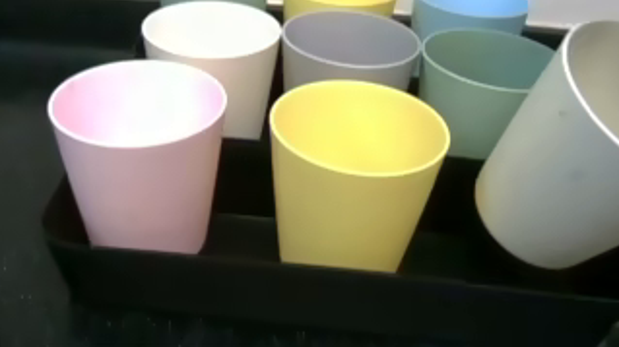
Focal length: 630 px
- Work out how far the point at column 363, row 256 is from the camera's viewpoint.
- 26.3 cm.
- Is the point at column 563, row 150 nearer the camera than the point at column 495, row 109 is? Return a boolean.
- True
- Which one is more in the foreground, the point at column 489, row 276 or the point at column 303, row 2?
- The point at column 489, row 276.
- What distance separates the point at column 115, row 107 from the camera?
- 28.1 cm.
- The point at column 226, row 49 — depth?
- 36.5 cm.
